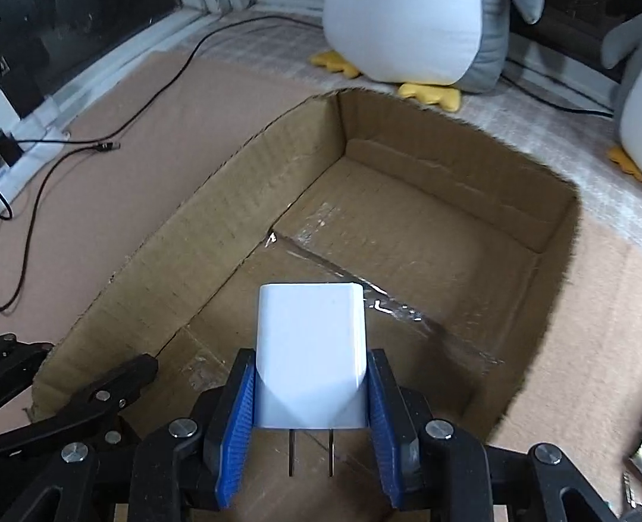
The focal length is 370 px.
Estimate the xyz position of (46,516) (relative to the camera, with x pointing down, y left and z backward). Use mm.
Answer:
(50, 53, -43)

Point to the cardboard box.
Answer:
[556, 233]

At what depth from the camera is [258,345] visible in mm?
109

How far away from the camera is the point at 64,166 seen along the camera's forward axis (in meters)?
0.322

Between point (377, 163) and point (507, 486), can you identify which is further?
point (377, 163)

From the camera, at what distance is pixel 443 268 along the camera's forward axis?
0.667 feet

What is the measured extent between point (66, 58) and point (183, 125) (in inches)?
10.89

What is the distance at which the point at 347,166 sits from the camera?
0.831 ft

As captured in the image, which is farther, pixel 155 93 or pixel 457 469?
pixel 155 93

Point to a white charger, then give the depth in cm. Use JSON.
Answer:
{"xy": [312, 358], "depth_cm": 10.5}

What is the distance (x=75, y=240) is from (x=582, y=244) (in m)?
0.392

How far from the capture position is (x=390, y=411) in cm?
8.2

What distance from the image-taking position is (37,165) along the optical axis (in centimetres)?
32.3

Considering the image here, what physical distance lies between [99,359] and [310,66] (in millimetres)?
330

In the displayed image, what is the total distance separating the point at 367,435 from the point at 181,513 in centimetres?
12.9

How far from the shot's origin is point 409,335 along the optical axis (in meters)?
0.188

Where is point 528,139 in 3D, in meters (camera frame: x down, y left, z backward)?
(-0.102, -0.175, -0.262)

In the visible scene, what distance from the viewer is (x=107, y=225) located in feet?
0.872
